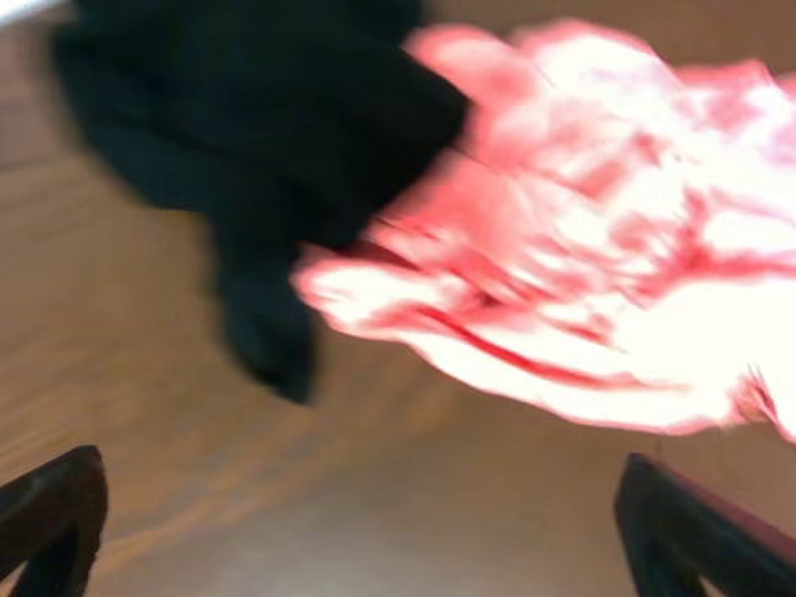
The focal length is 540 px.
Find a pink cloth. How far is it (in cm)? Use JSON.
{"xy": [626, 266], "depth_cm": 27.2}
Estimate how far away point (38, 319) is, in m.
0.305
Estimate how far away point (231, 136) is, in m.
0.280
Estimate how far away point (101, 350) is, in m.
0.300
